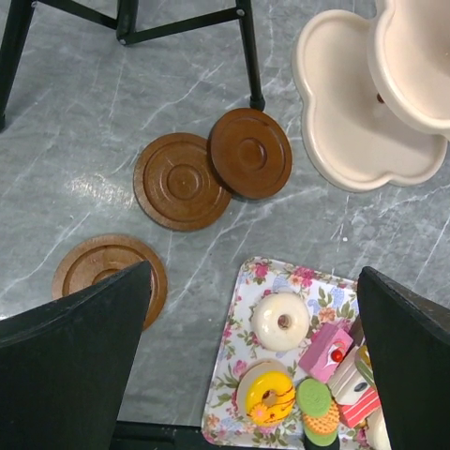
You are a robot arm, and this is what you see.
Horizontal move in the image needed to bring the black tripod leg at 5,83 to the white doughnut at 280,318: right.
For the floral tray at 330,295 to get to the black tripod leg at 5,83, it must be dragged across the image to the left.
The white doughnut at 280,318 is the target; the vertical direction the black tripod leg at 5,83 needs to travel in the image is down.
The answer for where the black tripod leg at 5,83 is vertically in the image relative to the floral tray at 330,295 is up.
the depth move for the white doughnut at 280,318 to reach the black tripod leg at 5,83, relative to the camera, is closer
